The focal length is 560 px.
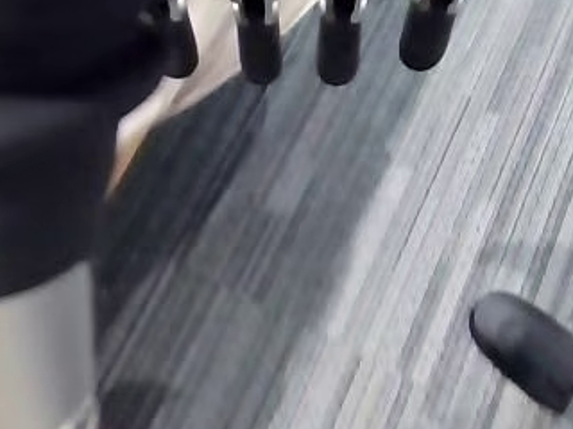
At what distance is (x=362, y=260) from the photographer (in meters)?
0.63

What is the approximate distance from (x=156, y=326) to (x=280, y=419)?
7.15 inches

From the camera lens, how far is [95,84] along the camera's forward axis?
72 millimetres

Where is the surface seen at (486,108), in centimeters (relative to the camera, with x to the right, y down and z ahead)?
(23.6, -12.6, 64.1)

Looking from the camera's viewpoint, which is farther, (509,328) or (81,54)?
(509,328)

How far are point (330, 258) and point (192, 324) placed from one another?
0.18 m

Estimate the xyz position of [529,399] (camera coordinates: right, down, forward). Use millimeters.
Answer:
(237, 181, 539)

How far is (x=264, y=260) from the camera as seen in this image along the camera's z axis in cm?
66.0

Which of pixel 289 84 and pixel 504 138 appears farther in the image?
pixel 289 84

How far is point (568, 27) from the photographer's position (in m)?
0.64

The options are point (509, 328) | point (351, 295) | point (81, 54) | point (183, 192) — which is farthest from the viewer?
point (183, 192)

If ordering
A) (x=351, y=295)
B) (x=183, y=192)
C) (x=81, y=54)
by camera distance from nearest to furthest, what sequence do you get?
(x=81, y=54)
(x=351, y=295)
(x=183, y=192)

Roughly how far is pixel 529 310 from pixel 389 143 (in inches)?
9.63

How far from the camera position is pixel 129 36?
72 millimetres

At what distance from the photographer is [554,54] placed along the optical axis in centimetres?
63.7

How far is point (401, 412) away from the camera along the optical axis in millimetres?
567

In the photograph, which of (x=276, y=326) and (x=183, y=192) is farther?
(x=183, y=192)

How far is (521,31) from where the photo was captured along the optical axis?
660mm

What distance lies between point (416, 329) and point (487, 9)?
410 millimetres

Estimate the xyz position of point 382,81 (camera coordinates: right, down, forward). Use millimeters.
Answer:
(121, -169, 692)

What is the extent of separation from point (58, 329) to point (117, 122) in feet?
0.11

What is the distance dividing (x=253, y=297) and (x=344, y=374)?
135mm

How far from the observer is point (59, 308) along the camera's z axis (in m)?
0.09
